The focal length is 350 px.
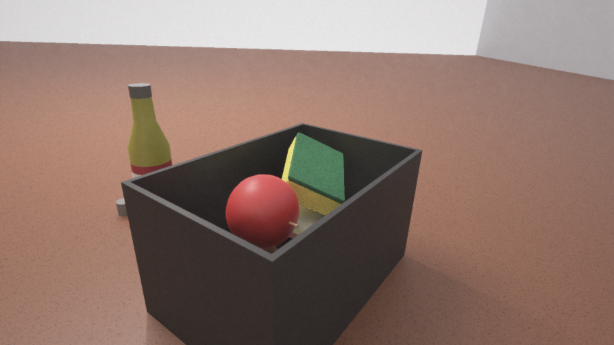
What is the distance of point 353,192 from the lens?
0.541 m

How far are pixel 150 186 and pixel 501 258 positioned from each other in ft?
1.654

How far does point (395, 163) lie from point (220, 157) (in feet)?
0.779

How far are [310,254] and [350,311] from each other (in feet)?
0.512

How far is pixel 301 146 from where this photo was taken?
44.7 cm

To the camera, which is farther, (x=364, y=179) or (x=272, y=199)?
(x=364, y=179)

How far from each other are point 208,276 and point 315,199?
151mm

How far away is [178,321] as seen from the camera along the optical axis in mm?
364

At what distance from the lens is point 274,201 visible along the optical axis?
328 millimetres

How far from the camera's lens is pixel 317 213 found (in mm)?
419

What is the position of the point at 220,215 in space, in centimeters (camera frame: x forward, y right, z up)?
(46.0, -11.5, -5.7)

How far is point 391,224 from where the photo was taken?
43.5cm

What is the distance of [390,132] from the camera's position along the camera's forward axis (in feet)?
3.720

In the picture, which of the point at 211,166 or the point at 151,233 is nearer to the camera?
the point at 151,233

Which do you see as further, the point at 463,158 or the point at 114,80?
the point at 114,80

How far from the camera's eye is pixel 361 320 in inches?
16.12

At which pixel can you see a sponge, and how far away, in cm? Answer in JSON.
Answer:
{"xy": [315, 174], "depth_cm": 41.3}

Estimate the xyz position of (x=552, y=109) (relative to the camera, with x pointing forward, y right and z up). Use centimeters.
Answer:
(155.2, 110.2, 28.4)
